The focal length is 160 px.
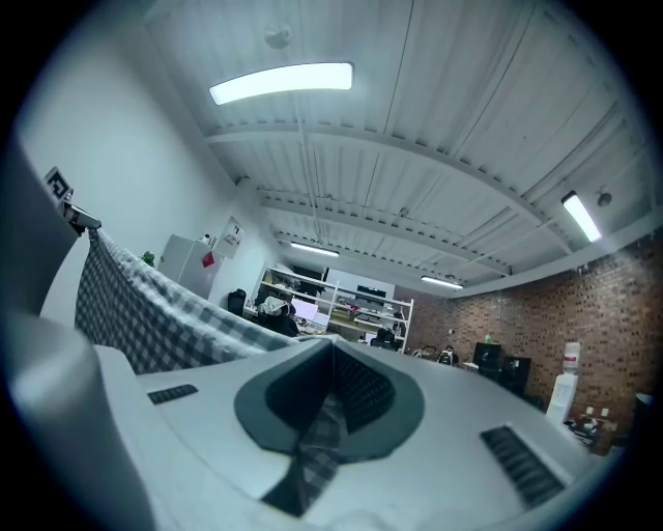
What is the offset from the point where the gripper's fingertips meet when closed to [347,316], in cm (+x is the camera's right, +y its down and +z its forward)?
(32.3, 118.5, 341.3)

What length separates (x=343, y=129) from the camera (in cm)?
119.6

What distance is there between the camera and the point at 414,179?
5.129ft

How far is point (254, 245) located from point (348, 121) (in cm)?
297.7

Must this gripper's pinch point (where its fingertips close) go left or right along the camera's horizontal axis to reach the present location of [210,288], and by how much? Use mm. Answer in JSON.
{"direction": "left", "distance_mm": 1532}

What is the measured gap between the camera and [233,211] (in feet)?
6.938

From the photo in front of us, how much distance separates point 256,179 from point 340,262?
2923 mm

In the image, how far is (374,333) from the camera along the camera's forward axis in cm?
315.8

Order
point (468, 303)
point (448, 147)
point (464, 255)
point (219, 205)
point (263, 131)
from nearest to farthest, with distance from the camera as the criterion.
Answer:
point (448, 147) → point (263, 131) → point (219, 205) → point (464, 255) → point (468, 303)

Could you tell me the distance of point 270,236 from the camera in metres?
3.901

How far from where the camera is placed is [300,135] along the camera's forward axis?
1.177m

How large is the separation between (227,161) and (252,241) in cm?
149.0

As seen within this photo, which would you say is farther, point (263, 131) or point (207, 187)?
point (207, 187)

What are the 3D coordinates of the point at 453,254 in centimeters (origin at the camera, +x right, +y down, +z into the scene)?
(217.2, -17.3, 242.0)

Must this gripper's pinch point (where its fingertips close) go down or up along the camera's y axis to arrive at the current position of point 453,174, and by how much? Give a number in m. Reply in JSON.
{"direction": "up", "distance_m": 0.901}

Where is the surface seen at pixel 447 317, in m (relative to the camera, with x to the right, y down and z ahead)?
(3.530, 1.683, 4.081)

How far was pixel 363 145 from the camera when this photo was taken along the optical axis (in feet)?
3.962

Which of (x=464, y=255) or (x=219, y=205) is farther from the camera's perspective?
(x=464, y=255)

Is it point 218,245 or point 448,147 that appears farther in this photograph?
point 218,245

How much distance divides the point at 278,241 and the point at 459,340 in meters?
5.833

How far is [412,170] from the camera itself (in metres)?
1.458

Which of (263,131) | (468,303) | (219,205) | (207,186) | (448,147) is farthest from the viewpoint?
(468,303)

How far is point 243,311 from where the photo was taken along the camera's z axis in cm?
302.4

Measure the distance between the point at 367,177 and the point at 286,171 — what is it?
115.4cm

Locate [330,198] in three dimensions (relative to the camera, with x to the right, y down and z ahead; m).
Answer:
(-0.049, -1.035, 2.338)

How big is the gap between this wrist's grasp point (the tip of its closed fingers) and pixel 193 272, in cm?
193.4

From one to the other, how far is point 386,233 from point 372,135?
5.307ft
